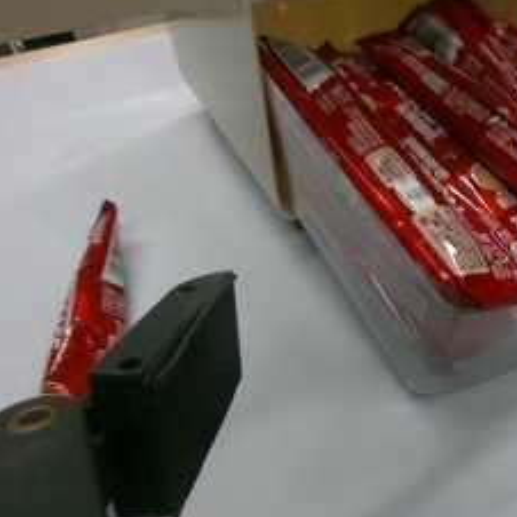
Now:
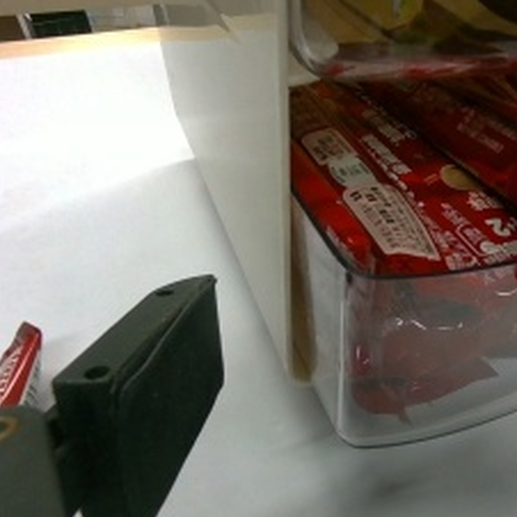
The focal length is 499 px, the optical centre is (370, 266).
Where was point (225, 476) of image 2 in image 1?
[245, 283]
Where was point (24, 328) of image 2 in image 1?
[105, 204]
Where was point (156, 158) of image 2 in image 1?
[171, 114]
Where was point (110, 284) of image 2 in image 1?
[152, 193]
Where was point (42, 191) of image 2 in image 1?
[90, 143]
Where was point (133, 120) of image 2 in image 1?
[148, 90]
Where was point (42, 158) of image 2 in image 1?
[85, 123]
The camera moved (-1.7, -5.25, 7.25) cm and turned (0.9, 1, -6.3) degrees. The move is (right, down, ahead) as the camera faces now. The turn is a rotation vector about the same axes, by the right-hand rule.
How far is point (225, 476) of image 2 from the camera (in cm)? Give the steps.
Match in image 1: (245, 283)
Lens distortion: small
Without the rotation = (245, 283) rotated by (-0.9, -1, 6.3) degrees = (234, 277)
Parallax in y = 277 - 476 = -199 px
Pixels from centre = 277 - 266 = 11 px
Depth = (focal length * move down - pixels from centre * move ahead) / parallax = (499 * (-5.25) - 11 * 7.25) / (-199) = (-2619.75 - 79.75) / (-199) = -2699.5 / (-199) = 13.6 cm
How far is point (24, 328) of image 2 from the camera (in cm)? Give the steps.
Match in image 1: (105, 204)
Lens distortion: small
Without the rotation = (105, 204) rotated by (-0.9, -1, 6.3) degrees = (102, 182)
Parallax in y = 182 - 328 = -146 px
Pixels from centre = 182 - 266 = -84 px
Depth = (focal length * move down - pixels from centre * move ahead) / parallax = (499 * (-5.25) - (-84) * 7.25) / (-146) = (-2619.75 - (-609)) / (-146) = -2010.75 / (-146) = 13.8 cm
